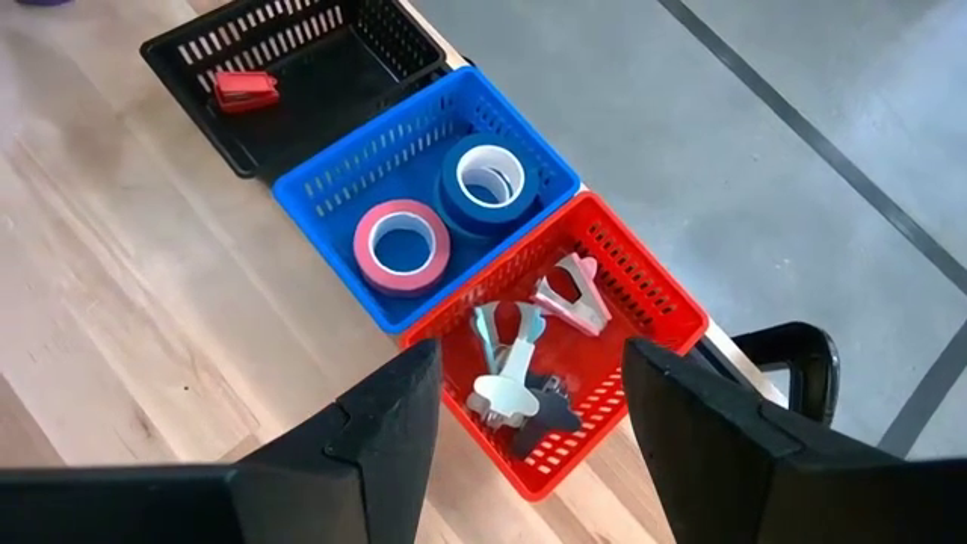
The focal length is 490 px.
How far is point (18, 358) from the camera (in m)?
0.279
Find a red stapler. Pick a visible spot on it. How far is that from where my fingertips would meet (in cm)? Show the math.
Where the fingertips would meet: at (539, 358), depth ≈ 10.9 cm
Red stapler: at (242, 91), depth ≈ 32.6 cm
Ahead = object depth − fingertip depth = 32.6 − 10.9 = 21.7 cm
Right of the fingertips ≈ -17.9 cm
Down from the fingertips ≈ -14.2 cm
Total distance = √(ahead² + right² + down²) = √(21.7² + (-17.9)² + (-14.2)²) = 31.5 cm
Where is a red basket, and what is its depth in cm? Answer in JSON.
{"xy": [642, 295], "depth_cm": 31.8}
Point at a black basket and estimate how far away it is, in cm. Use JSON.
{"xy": [191, 55], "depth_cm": 31.0}
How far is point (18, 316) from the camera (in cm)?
28.5
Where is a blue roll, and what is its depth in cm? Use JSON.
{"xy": [484, 180], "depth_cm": 33.1}
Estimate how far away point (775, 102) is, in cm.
152.3
